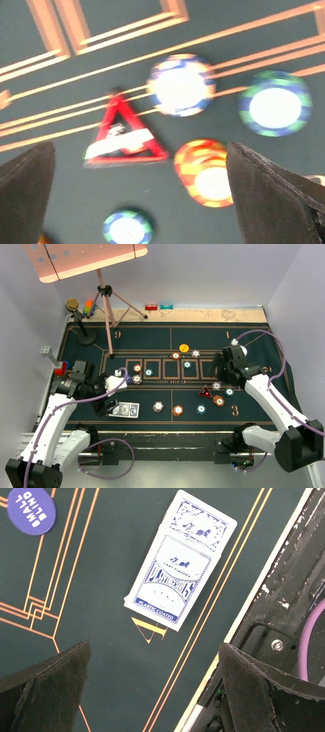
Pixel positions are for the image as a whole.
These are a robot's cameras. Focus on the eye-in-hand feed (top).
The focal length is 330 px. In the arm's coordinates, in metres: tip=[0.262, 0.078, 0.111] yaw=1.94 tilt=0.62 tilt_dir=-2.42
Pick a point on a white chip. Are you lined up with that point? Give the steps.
White chip: at (180, 85)
Spot straight below the gripper: (171, 114)
Gap right in the picture ≈ 0.008 m
Gap up in the picture ≈ 0.025 m
Picture right, in the arm's axes = (cos(yaw), sin(yaw)) = (cos(1.94), sin(1.94)) = (-0.361, 0.933)
Picture up, in the arm's axes = (-sin(yaw), cos(yaw)) = (-0.933, -0.361)
Move = gap right · picture right + gap up · picture up = 0.008 · (-0.361, 0.933) + 0.025 · (-0.933, -0.361) = (-0.026, -0.002) m
New position = tip + move = (0.262, 0.078) + (-0.026, -0.002) = (0.236, 0.076) m
Length of the move = √((-0.026)² + (-0.002)²) = 0.026 m
Lined up (within 0.02 m)? 0.026 ≥ 0.02, so no
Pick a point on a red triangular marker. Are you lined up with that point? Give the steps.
Red triangular marker: at (125, 135)
Spot straight below the gripper: (171, 114)
Gap right in the picture ≈ -0.033 m
Gap up in the picture ≈ -0.017 m
Picture right, in the arm's axes = (cos(yaw), sin(yaw)) = (cos(1.94), sin(1.94)) = (-0.361, 0.933)
Picture up, in the arm's axes = (-sin(yaw), cos(yaw)) = (-0.933, -0.361)
Move = gap right · picture right + gap up · picture up = -0.033 · (-0.361, 0.933) + (-0.017) · (-0.933, -0.361) = (0.028, -0.025) m
New position = tip + move = (0.262, 0.078) + (0.028, -0.025) = (0.290, 0.053) m
Length of the move = √(0.028² + (-0.025)²) = 0.038 m
Lined up (within 0.02 m)? 0.038 ≥ 0.02, so no
